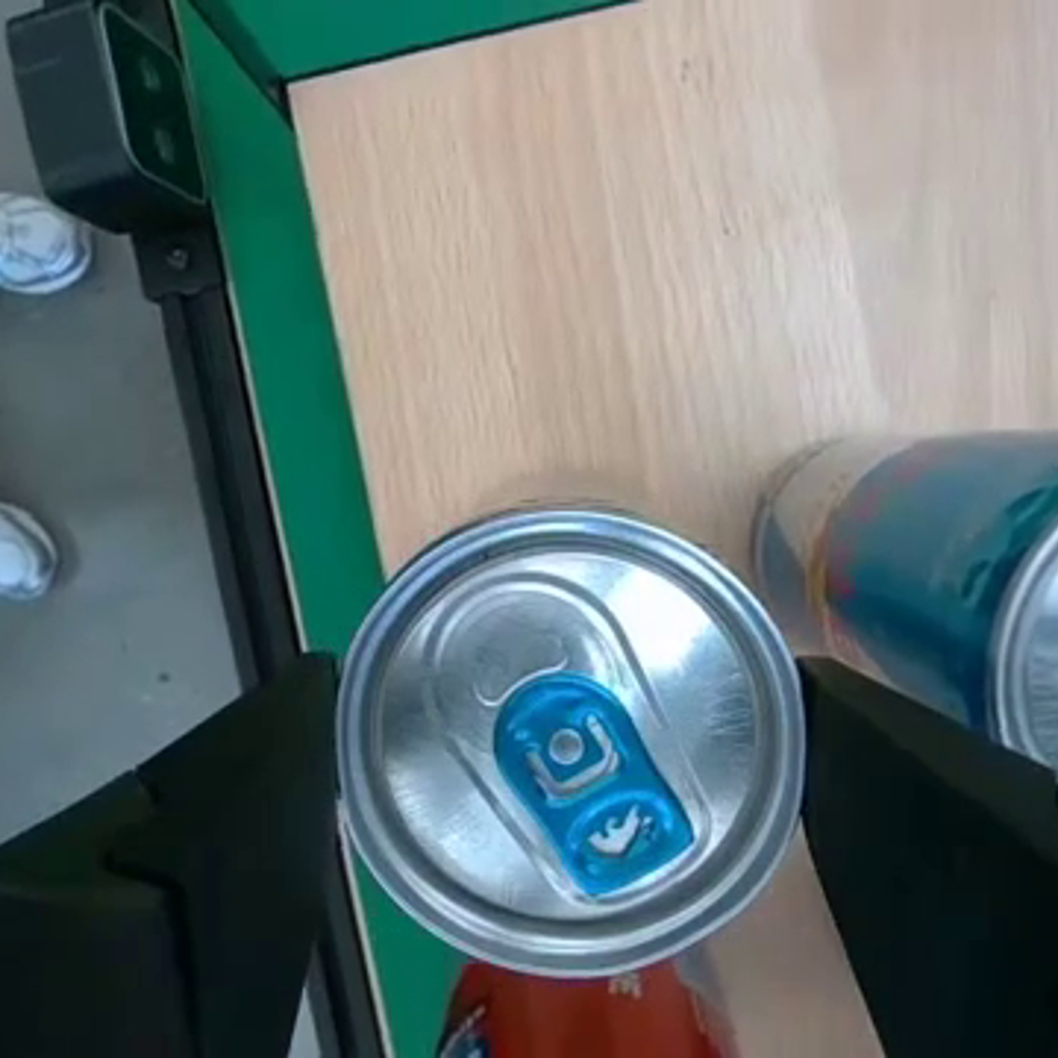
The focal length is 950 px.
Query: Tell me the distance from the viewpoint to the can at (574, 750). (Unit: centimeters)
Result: Its depth is about 9 cm.
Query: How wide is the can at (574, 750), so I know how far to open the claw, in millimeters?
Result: My estimate is 44 mm.
